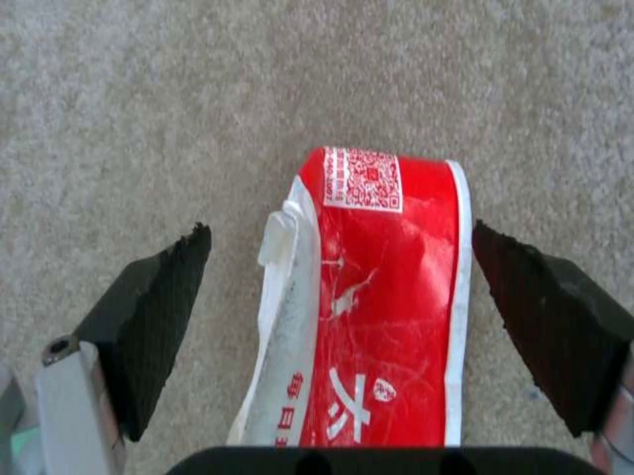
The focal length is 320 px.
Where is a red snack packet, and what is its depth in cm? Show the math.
Pixel: (366, 249)
Edges: (262, 294), (467, 307)
Apparent size = √((467 - 262)² + (307 - 294)²) = 205 px
True size ≈ 9.7 cm
Distance = focal length · true size / apparent size = 320 · 9.7 / 205 = 15.1 cm
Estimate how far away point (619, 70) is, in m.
0.163
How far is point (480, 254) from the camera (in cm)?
12.2
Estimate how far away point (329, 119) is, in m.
0.185
